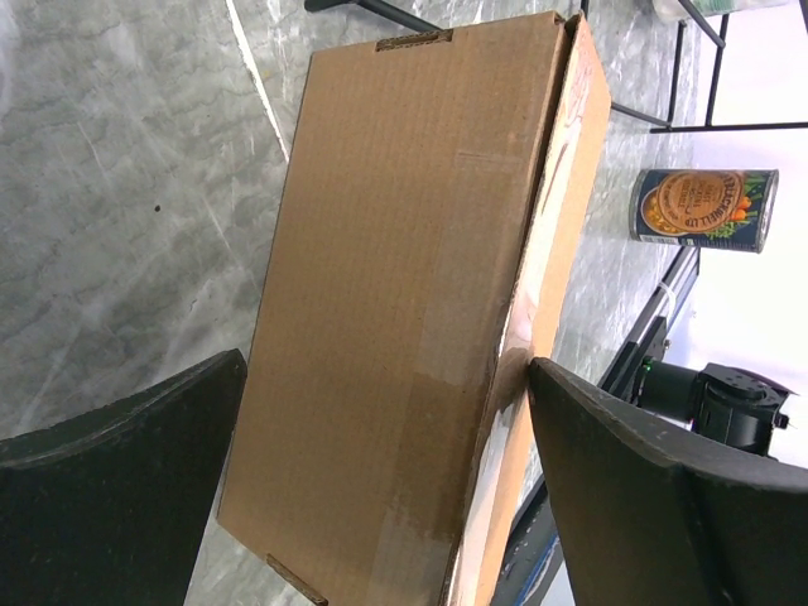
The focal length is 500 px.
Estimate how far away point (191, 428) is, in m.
0.11
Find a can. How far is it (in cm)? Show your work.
Location: (702, 210)
Edge pixels: (698, 247), (706, 169)
Size in the image = √((706 - 698)² + (247 - 169)²) = 78 px
Real size ≈ 7.0 cm
Depth = focal length · real size / size in the image = 500 · 7.0 / 78 = 44.9 cm
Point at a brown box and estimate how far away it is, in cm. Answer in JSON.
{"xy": [404, 303], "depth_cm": 14.0}
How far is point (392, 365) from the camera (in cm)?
14.1
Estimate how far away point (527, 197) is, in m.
0.12
